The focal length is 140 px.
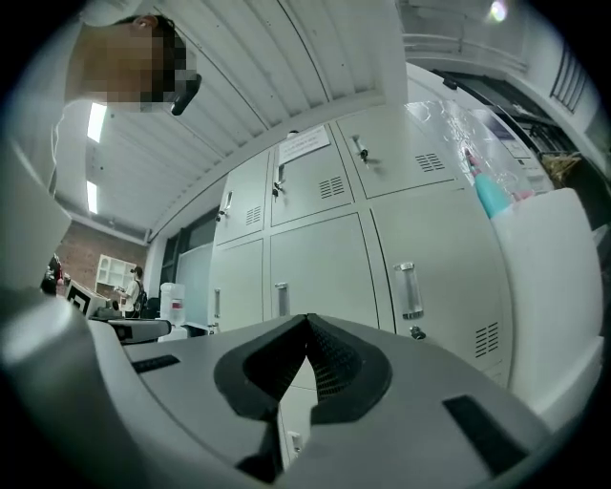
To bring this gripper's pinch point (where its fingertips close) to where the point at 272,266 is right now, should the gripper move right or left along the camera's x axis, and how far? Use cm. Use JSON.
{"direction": "left", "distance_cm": 8.6}

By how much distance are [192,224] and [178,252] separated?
2.184 ft

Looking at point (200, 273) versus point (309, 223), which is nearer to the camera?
point (309, 223)

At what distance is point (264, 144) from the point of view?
134.6 centimetres

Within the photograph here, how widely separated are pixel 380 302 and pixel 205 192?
2347 mm

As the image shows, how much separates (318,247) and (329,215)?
3.53 inches

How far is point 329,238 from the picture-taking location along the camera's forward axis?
34.7 cm

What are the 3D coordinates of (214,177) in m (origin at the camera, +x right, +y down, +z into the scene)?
(-1.234, -0.895, 1.663)

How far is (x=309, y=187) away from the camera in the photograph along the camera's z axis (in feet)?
1.386

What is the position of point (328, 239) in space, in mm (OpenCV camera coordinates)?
(56, -10, 348)

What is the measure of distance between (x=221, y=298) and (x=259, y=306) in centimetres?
18.6

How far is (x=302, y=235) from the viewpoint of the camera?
384mm

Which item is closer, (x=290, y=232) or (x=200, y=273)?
(x=290, y=232)

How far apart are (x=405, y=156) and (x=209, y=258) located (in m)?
2.294

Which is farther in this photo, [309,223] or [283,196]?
[283,196]

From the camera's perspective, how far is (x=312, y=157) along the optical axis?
0.460 metres

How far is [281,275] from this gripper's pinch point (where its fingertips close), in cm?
27.6

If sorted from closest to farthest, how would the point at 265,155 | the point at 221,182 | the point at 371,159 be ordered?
the point at 371,159 < the point at 265,155 < the point at 221,182

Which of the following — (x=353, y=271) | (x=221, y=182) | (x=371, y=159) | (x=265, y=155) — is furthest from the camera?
(x=221, y=182)

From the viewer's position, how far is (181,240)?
2479 millimetres

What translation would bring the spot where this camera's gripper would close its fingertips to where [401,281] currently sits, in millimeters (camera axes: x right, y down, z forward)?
(198, 23, 147)

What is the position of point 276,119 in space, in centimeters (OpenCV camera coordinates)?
(-31.6, -132.8, 126.0)

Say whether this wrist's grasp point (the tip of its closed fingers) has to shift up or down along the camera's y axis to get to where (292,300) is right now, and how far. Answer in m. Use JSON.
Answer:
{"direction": "down", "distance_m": 0.087}

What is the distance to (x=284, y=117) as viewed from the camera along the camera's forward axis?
1.252 meters

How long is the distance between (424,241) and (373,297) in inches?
6.29

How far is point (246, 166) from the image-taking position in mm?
640

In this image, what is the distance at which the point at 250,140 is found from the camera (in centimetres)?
145.3
